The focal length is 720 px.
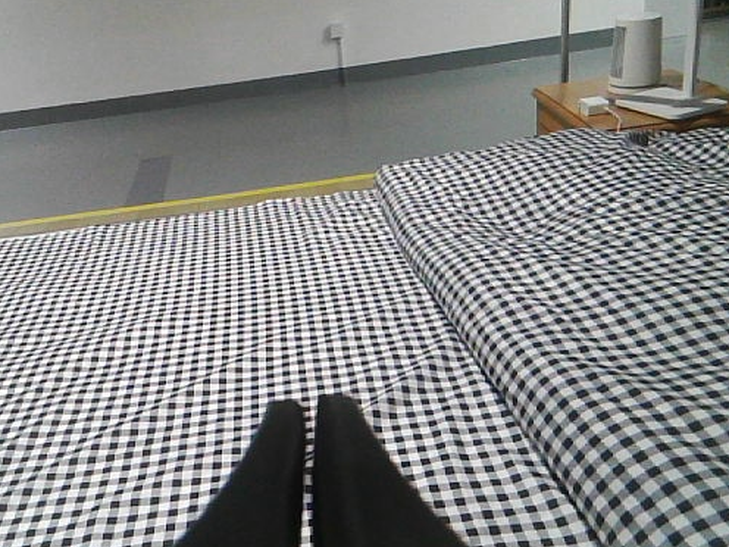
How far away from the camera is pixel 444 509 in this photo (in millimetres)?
710

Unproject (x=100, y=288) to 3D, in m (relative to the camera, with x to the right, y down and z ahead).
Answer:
(-0.452, 0.027, 1.219)

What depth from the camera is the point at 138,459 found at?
0.809 meters

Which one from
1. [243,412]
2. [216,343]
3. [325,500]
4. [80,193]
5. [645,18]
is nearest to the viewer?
[325,500]

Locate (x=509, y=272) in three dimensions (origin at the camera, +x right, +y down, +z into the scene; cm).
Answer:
(19.1, -0.1, 98.2)

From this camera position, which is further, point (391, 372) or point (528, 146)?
point (528, 146)

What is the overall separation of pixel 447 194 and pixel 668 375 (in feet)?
2.027

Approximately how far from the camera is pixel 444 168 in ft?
4.575

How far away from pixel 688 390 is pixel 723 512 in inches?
6.21

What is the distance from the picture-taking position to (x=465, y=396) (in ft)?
2.823

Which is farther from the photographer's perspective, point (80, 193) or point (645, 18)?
point (80, 193)

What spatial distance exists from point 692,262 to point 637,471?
1.275ft

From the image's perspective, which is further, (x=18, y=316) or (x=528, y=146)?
(x=528, y=146)

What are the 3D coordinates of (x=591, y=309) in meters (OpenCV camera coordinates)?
(0.263, 0.042, 0.874)

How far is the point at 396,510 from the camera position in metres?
0.083

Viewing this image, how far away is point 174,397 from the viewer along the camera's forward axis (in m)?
0.910

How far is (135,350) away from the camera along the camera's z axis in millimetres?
1021

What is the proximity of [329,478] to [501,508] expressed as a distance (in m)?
0.658

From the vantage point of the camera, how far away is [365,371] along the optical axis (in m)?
0.926

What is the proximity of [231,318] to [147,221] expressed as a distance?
0.517 m

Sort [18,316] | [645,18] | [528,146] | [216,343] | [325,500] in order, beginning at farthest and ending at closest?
[645,18] → [528,146] → [18,316] → [216,343] → [325,500]

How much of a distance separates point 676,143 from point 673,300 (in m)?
0.701

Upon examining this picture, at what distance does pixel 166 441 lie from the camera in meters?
0.833
